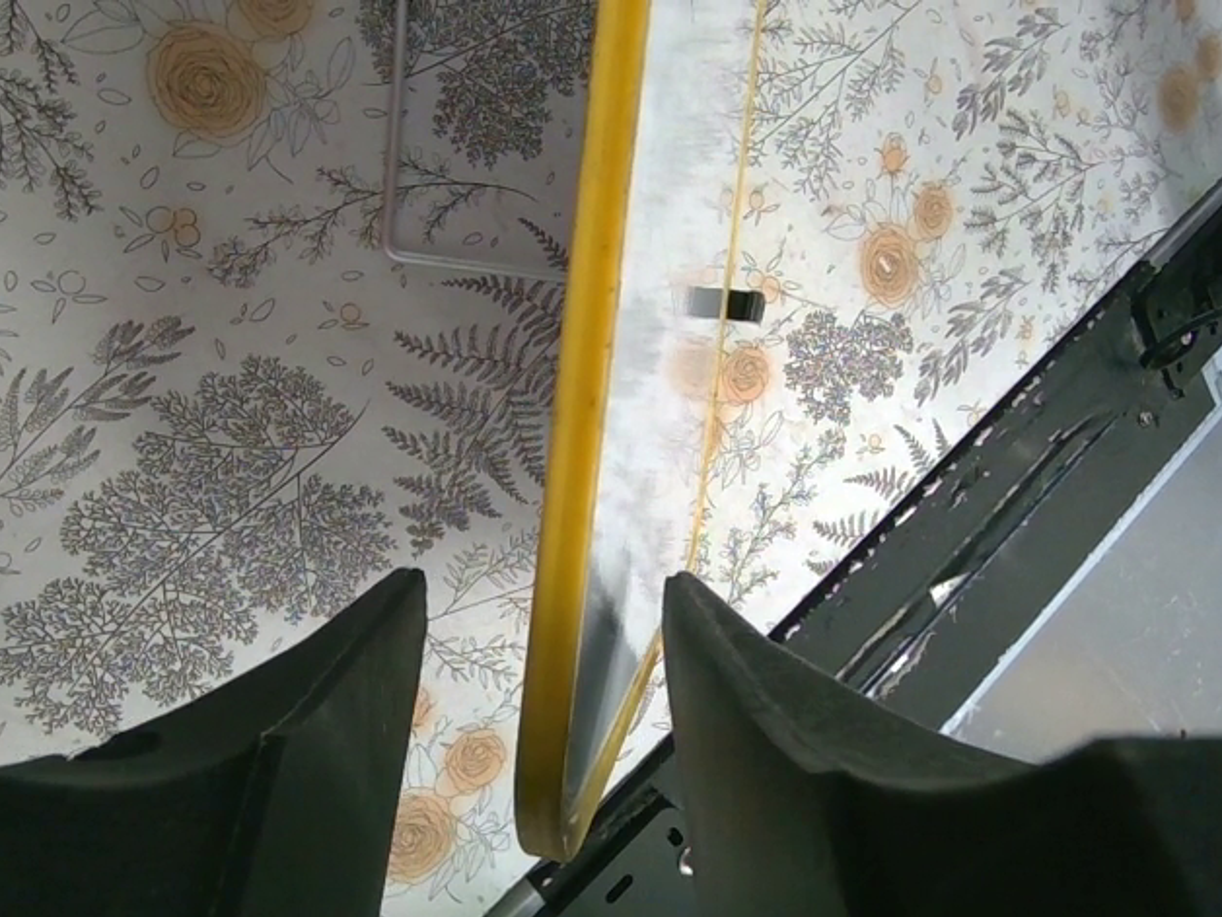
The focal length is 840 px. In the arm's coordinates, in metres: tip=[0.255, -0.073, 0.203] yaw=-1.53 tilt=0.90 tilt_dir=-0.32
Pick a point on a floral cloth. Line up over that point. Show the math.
Floral cloth: pixel (119, 413)
Spot straight below the gripper: (349, 501)
Gap right in the image ≈ -0.079 m
Gap up in the image ≈ 0.033 m
Image right, in the arm's axes = (cos(yaw), sin(yaw)) = (cos(-1.53), sin(-1.53)) = (0.041, -0.999)
Image up, in the arm's axes = (-sin(yaw), cos(yaw)) = (0.999, 0.041)
Move = gap right × image right + gap up × image up = -0.079 × (0.041, -0.999) + 0.033 × (0.999, 0.041) = (0.030, 0.080) m
Target = tip + move = (0.255, -0.073) + (0.030, 0.080) = (0.285, 0.007) m
Length of the move = √(0.030² + 0.080²) = 0.085 m
Lined up to begin with (within 0.02 m)? 0.085 ≥ 0.02, so no
